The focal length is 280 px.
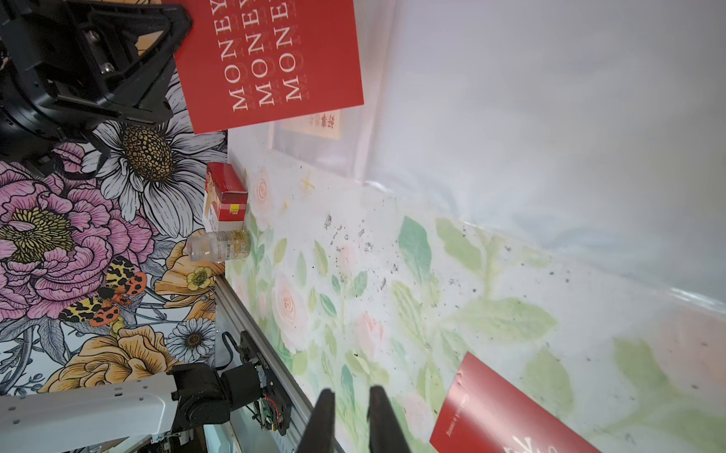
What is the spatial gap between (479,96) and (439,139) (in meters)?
0.033

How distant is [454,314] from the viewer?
0.699 ft

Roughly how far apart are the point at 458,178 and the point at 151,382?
447 millimetres

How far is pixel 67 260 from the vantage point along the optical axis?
0.493 meters

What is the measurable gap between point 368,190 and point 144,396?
0.378 meters

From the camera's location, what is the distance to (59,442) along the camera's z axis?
27.8 cm

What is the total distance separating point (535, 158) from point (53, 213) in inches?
28.42

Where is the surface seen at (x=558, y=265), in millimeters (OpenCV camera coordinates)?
(111, 21, 164)

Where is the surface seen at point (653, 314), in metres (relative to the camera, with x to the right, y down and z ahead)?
(0.138, 0.039, 0.137)

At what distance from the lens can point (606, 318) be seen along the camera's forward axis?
15.0cm

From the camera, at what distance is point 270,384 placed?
450mm

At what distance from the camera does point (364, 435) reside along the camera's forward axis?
30.1 cm

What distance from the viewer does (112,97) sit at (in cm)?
20.6

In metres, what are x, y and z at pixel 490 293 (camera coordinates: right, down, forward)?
(0.087, 0.043, 0.193)

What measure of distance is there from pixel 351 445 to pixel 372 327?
155mm

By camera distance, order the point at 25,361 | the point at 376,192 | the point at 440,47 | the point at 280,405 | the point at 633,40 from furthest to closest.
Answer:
1. the point at 25,361
2. the point at 280,405
3. the point at 376,192
4. the point at 440,47
5. the point at 633,40

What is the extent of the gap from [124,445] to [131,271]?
0.344 metres

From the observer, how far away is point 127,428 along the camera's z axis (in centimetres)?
31.8

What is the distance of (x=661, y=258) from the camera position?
13.0cm

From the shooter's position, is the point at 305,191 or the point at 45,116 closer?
the point at 45,116

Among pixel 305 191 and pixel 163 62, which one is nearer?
pixel 163 62

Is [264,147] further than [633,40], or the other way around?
[264,147]

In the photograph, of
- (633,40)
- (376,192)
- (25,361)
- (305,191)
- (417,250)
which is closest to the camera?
(633,40)
